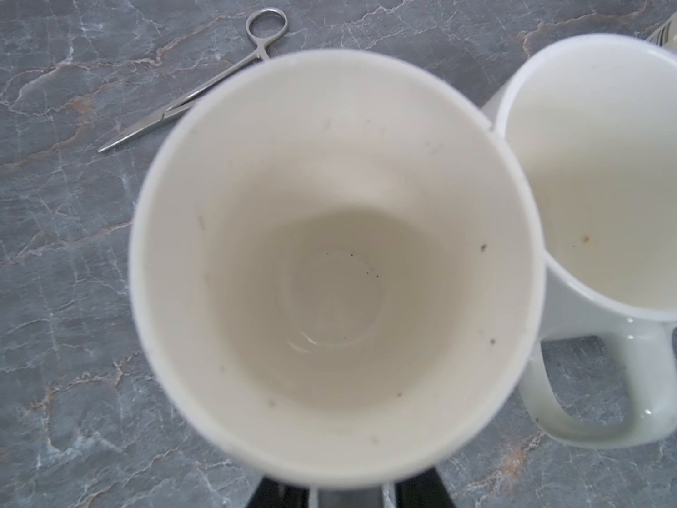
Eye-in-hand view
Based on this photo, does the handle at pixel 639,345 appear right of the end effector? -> Yes.
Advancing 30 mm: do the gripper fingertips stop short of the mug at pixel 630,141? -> Yes.
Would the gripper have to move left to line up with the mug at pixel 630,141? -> No.
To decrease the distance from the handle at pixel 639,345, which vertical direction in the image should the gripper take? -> Up.
